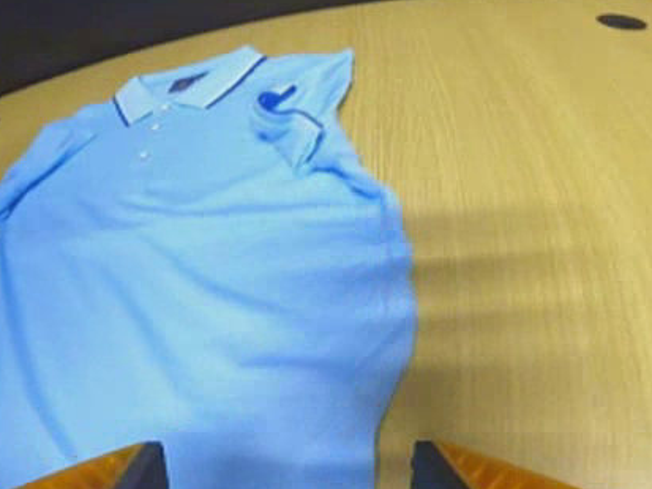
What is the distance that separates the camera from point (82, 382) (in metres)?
0.254

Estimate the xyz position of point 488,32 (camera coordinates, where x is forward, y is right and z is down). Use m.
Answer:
(0.448, 0.183, -0.267)

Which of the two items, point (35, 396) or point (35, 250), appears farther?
point (35, 250)

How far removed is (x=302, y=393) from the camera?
230mm

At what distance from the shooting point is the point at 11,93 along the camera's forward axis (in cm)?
66.6

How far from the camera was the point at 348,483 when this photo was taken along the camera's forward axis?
7.60 inches

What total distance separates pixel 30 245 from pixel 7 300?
6.5 centimetres

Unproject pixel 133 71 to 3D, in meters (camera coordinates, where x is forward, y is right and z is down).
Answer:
(0.571, -0.254, -0.274)

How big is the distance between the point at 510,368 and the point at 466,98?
0.258m

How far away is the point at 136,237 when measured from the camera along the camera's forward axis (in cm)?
32.8

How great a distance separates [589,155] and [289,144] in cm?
22.7

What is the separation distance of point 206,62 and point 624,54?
47.5 cm

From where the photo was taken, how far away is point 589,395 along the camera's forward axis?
19.3cm

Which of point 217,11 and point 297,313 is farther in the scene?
point 217,11

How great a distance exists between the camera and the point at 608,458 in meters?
0.168

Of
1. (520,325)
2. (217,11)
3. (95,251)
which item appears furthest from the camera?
(217,11)

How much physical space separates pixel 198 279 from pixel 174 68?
389 mm

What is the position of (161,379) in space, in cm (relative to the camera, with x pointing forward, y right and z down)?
(24.7, -9.1, 8.5)

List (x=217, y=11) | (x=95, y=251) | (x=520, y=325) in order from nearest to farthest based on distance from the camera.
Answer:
(x=520, y=325)
(x=95, y=251)
(x=217, y=11)

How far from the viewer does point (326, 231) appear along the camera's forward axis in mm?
297

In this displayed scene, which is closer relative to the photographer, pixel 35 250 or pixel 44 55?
pixel 35 250

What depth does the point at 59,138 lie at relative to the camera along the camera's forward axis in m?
0.477

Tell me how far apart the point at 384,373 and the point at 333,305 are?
0.054m
